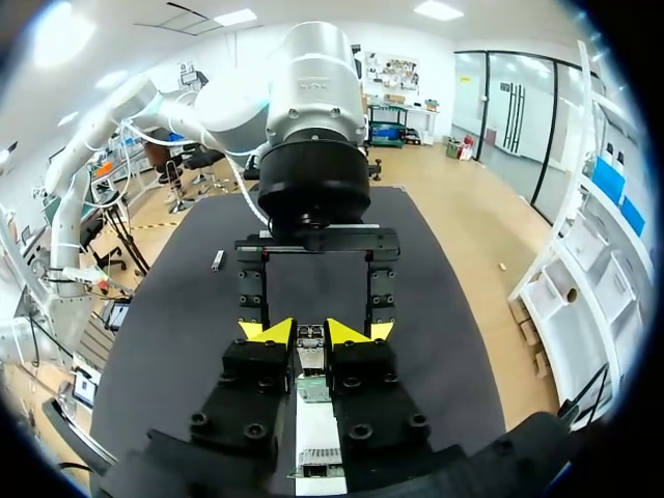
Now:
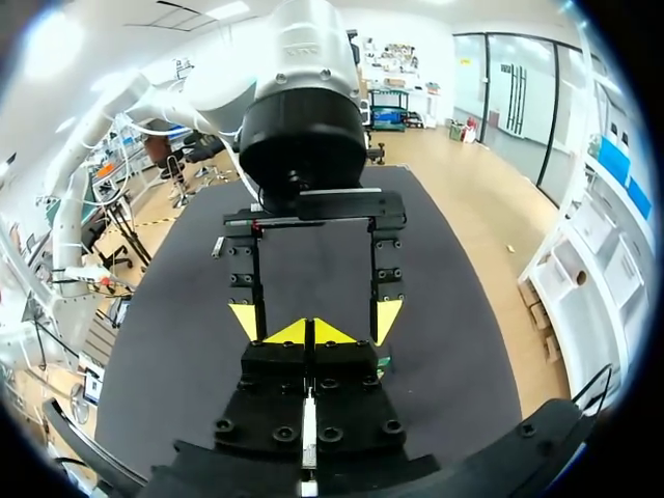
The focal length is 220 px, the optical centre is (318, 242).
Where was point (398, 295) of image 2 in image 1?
[390, 318]
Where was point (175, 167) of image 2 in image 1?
[174, 172]
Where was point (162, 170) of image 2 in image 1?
[160, 174]
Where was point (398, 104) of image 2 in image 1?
[397, 120]
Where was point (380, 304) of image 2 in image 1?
[373, 326]
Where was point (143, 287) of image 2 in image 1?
[141, 294]
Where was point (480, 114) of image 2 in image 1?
[478, 132]
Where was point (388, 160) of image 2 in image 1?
[384, 176]
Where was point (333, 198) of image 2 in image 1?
[337, 233]
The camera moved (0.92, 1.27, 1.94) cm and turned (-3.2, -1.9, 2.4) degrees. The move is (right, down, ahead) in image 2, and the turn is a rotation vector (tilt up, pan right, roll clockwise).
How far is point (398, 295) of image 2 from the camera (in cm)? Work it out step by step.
Match in image 1: (390, 318)
Lens distortion: too large to triangulate
Depth ≈ 14.8 cm
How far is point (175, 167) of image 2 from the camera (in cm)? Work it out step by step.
Match in image 1: (174, 172)
Lens distortion: too large to triangulate
Depth ≈ 191.8 cm
